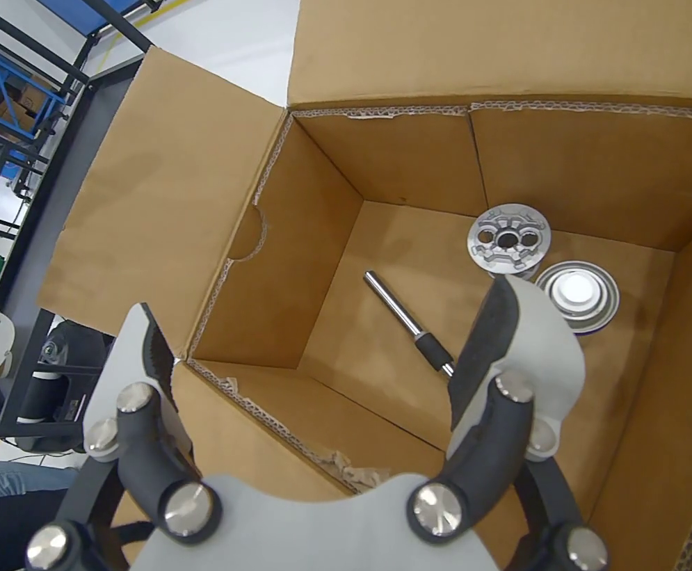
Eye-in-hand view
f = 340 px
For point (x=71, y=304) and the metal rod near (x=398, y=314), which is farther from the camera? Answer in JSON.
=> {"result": "metal rod near (x=398, y=314)"}
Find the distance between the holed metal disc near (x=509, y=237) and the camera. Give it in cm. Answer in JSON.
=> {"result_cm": 26.9}
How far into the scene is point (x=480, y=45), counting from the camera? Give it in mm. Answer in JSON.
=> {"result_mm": 189}
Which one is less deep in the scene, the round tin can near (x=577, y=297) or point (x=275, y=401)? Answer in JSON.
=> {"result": "round tin can near (x=577, y=297)"}
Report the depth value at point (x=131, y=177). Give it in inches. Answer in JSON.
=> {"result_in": 9.5}
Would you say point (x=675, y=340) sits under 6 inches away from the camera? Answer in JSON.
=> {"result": false}
